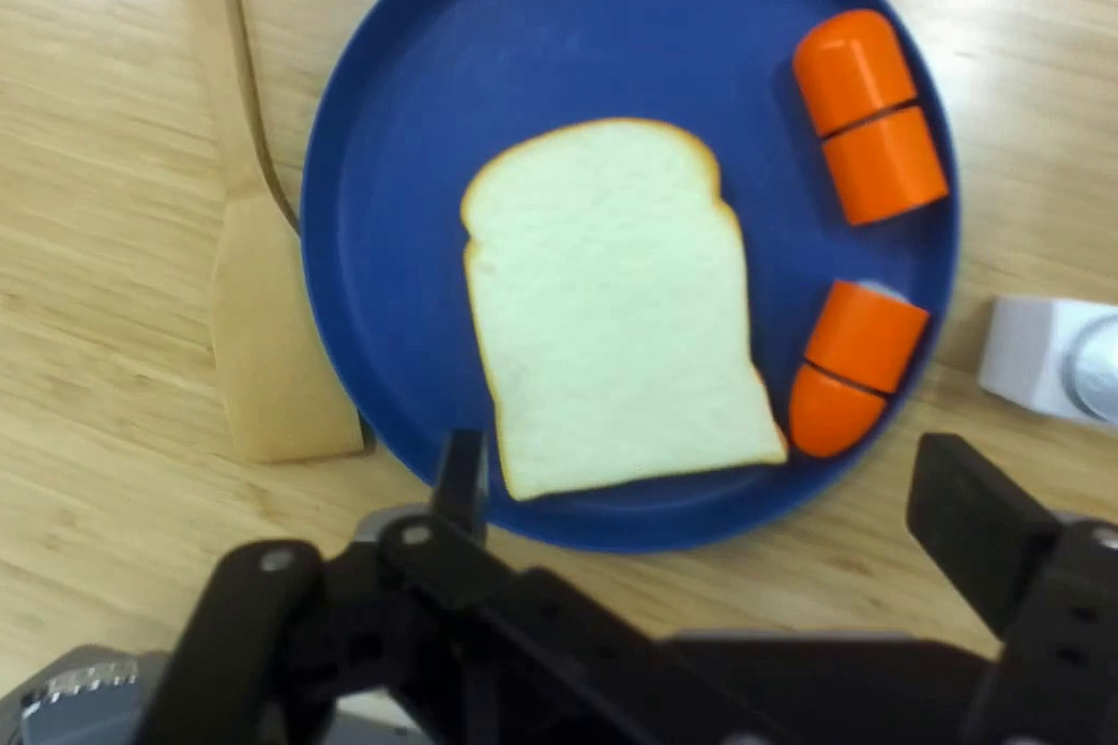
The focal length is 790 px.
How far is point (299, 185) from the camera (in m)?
0.333
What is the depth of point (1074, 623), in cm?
9.0
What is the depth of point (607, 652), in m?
0.085
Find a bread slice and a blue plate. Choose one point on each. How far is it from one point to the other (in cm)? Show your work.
Bread slice: pixel (623, 316), depth ≈ 28.8 cm
Blue plate: pixel (559, 40), depth ≈ 29.7 cm
Difference across the image ≈ 10.8 cm
Depth difference = 29.7 − 28.8 = 0.9 cm
Total distance = √(difference across the image² + depth difference²) = √(10.8² + 0.9²) = 10.8 cm
